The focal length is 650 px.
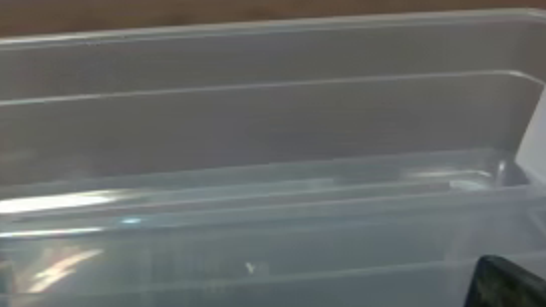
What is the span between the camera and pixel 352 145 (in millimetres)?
384

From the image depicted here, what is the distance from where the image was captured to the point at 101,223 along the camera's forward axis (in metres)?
0.207

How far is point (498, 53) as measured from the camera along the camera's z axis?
36.4 cm

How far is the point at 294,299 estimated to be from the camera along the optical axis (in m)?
0.253

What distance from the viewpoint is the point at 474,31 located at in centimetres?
35.2

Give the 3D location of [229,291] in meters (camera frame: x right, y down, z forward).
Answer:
(-0.016, 0.049, 0.242)

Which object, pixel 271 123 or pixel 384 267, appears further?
pixel 271 123

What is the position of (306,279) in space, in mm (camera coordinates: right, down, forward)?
(10, 44, 246)

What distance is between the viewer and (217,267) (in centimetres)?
23.2

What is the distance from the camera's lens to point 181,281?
9.17 inches

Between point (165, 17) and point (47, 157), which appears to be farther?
point (165, 17)

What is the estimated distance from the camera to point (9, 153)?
0.323m

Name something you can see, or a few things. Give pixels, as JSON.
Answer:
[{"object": "clear tub", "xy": [304, 177]}]

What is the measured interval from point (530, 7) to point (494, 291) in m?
0.574

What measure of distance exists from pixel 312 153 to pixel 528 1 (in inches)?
13.78

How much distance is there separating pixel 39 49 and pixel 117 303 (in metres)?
0.131

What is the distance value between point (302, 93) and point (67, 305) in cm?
17.5

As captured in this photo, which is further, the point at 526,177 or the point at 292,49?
the point at 526,177
